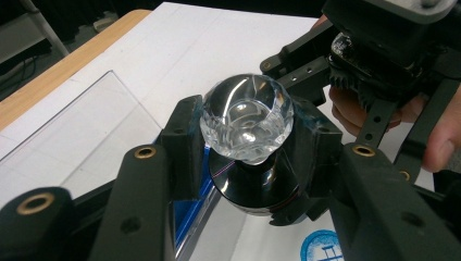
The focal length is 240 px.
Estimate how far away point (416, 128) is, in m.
0.111
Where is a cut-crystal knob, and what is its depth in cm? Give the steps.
Pixel: (247, 113)
Edges: (203, 108), (291, 127)
Size in pixels = √((291 − 203)² + (127 − 108)²) = 90 px
Physical size ≈ 3.6 cm
Depth = focal length × physical size / size in pixels = 240 × 3.6 / 90 = 9.6 cm
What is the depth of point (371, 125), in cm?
12.2
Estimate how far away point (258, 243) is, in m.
0.200
